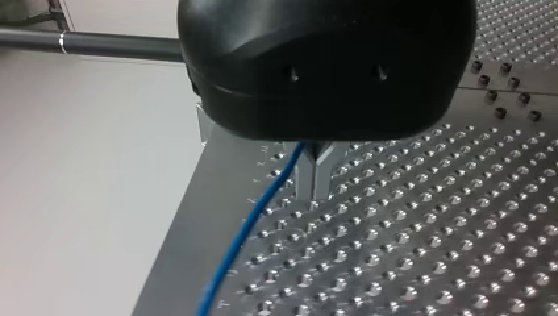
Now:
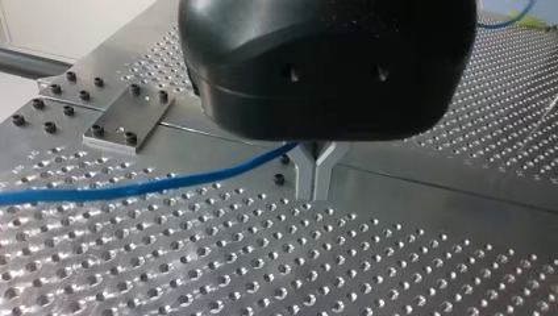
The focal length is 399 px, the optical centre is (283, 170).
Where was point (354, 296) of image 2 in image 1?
out of view
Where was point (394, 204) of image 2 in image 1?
out of view
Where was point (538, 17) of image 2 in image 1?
out of view
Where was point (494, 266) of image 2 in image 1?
out of view
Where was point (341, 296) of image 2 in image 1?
out of view
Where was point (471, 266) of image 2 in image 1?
out of view
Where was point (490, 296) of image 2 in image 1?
out of view
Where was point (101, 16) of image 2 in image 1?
[165, 13]
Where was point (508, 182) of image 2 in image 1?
out of view
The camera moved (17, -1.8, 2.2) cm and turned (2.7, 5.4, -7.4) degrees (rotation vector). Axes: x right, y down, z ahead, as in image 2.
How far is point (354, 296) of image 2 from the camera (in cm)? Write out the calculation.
Match in image 1: out of view, so can't triangulate
Depth by eye ~ 28.3 cm
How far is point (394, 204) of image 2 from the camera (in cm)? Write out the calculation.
Match in image 1: out of view, so can't triangulate
Depth by eye ~ 36.6 cm
